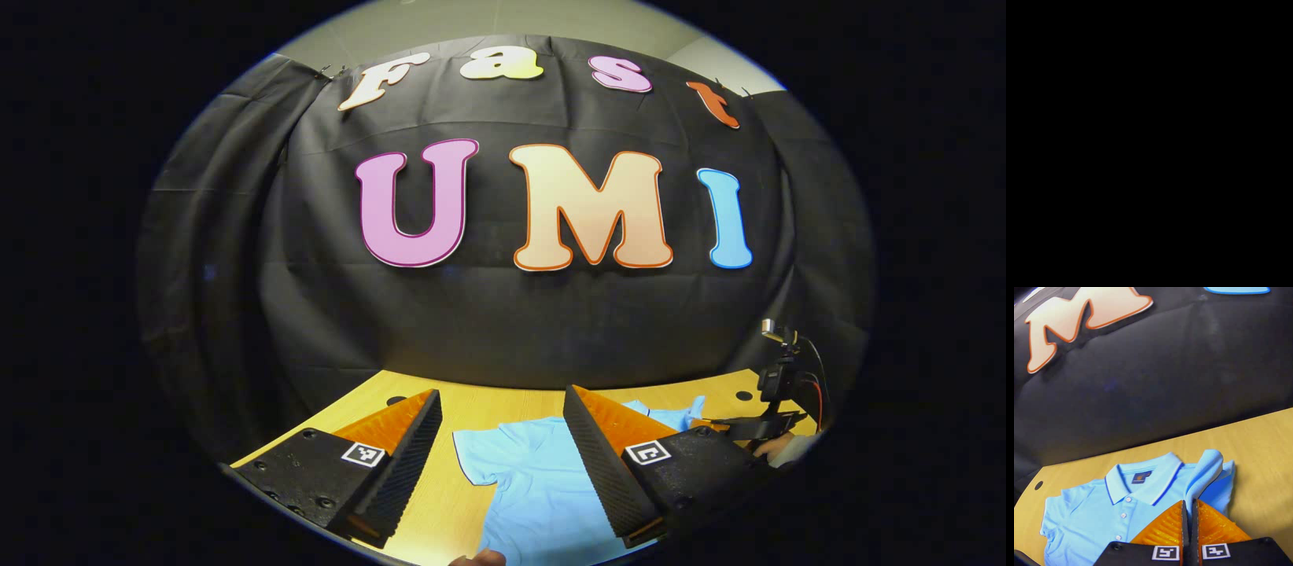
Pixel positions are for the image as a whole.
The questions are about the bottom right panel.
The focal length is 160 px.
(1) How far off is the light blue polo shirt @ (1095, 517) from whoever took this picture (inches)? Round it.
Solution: 9 inches
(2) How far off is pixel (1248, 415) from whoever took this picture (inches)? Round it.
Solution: 13 inches
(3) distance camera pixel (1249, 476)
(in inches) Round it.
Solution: 8 inches
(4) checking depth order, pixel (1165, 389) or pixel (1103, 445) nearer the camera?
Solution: pixel (1165, 389)
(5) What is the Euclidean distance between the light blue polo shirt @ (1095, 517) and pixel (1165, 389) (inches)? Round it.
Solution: 12 inches
